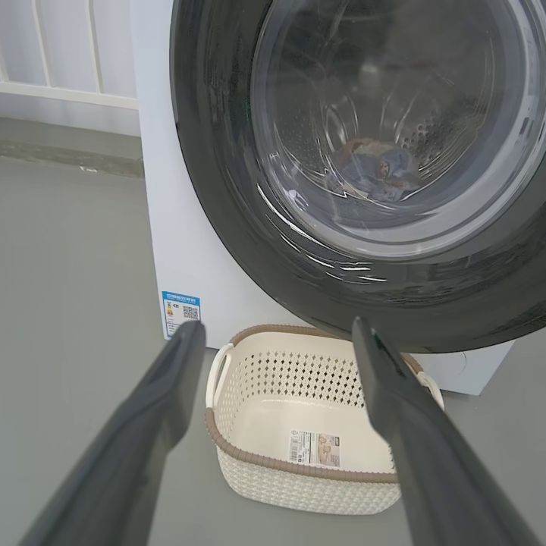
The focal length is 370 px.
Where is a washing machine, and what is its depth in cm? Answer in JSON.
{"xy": [457, 141], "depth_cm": 43.2}
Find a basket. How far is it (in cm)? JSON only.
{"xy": [285, 400], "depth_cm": 59.7}
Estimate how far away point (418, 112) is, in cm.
43.1
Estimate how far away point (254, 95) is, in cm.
41.2
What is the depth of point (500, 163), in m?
0.413
